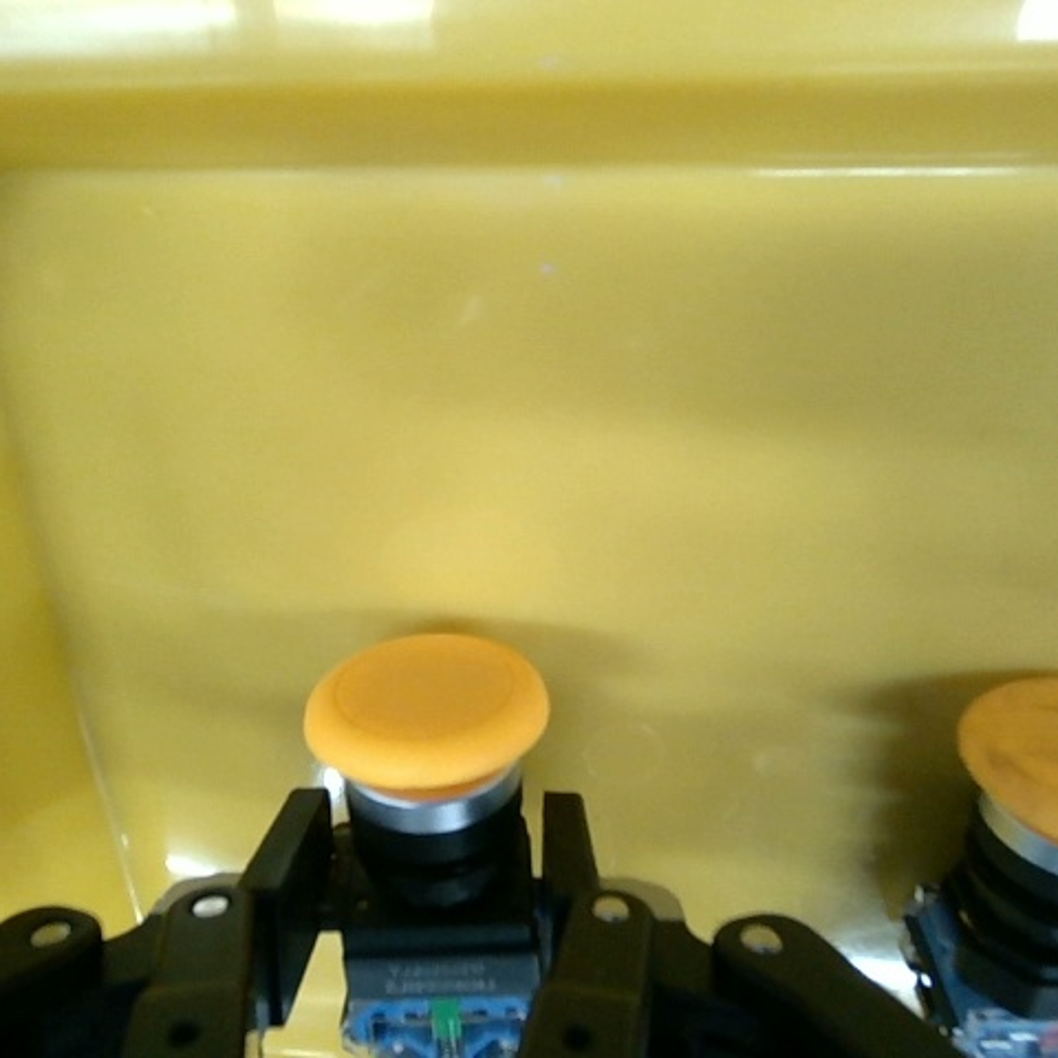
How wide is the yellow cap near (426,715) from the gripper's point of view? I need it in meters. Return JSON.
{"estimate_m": 0.039}

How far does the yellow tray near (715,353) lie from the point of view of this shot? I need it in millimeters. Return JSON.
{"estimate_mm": 139}

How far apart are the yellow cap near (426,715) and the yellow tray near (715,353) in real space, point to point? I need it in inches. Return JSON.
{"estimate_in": 2.9}

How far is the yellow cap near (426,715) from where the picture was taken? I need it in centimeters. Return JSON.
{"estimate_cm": 13.5}

